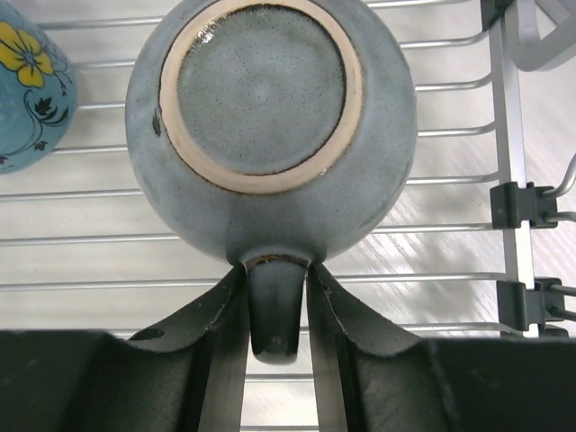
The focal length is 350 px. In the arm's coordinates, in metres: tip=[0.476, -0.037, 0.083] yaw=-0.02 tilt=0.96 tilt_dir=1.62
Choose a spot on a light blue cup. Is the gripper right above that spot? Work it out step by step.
Light blue cup: pixel (27, 81)
Spot straight below the gripper: (279, 266)
Error right in the image ≈ -0.109 m
Error up in the image ≈ 0.080 m
Image right, in the arm's axes = (cos(yaw), sin(yaw)) = (cos(-0.02), sin(-0.02)) = (1.000, -0.020)
Image up, in the arm's axes = (-sin(yaw), cos(yaw)) = (0.020, 1.000)
Move = error right × image right + error up × image up = -0.109 × (1.000, -0.020) + 0.080 × (0.020, 1.000) = (-0.107, 0.082) m
Target = tip + move = (0.476, -0.037) + (-0.107, 0.082) = (0.369, 0.045) m
Distance to move = √((-0.107)² + 0.082²) = 0.135 m
Lined up (within 0.02 m)? 0.135 ≥ 0.02, so no
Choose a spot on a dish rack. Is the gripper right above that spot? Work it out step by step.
Dish rack: pixel (450, 217)
Spot straight below the gripper: (279, 266)
Error right in the image ≈ 0.094 m
Error up in the image ≈ 0.027 m
Image right, in the arm's axes = (cos(yaw), sin(yaw)) = (cos(-0.02), sin(-0.02)) = (1.000, -0.020)
Image up, in the arm's axes = (-sin(yaw), cos(yaw)) = (0.020, 1.000)
Move = error right × image right + error up × image up = 0.094 × (1.000, -0.020) + 0.027 × (0.020, 1.000) = (0.095, 0.025) m
Target = tip + move = (0.476, -0.037) + (0.095, 0.025) = (0.571, -0.012) m
Distance to move = √(0.095² + 0.025²) = 0.098 m
Lined up (within 0.02 m)? 0.098 ≥ 0.02, so no
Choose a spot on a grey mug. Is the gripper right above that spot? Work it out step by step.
Grey mug: pixel (262, 90)
Spot straight below the gripper: (279, 266)
Error right in the image ≈ 0.000 m
Error up in the image ≈ 0.055 m
Image right, in the arm's axes = (cos(yaw), sin(yaw)) = (cos(-0.02), sin(-0.02)) = (1.000, -0.020)
Image up, in the arm's axes = (-sin(yaw), cos(yaw)) = (0.020, 1.000)
Move = error right × image right + error up × image up = 0.000 × (1.000, -0.020) + 0.055 × (0.020, 1.000) = (0.001, 0.055) m
Target = tip + move = (0.476, -0.037) + (0.001, 0.055) = (0.477, 0.018) m
Distance to move = √(0.001² + 0.055²) = 0.055 m
Lined up (within 0.02 m)? 0.055 ≥ 0.02, so no
